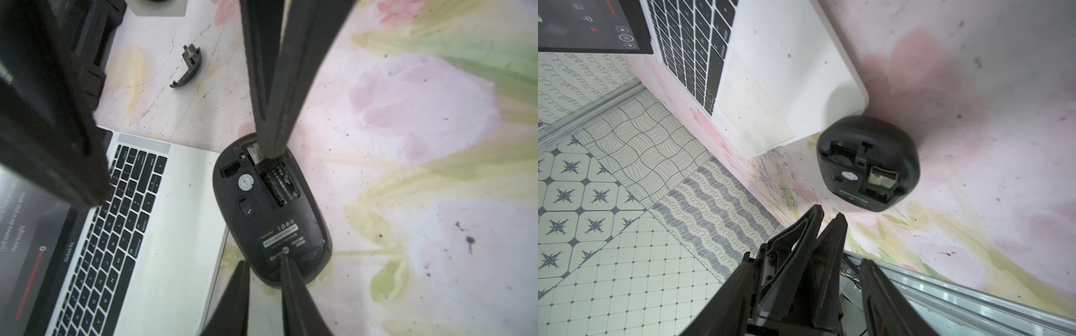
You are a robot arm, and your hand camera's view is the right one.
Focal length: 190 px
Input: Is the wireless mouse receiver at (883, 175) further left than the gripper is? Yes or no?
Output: No.
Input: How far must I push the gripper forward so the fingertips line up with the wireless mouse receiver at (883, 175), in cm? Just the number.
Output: 2.2
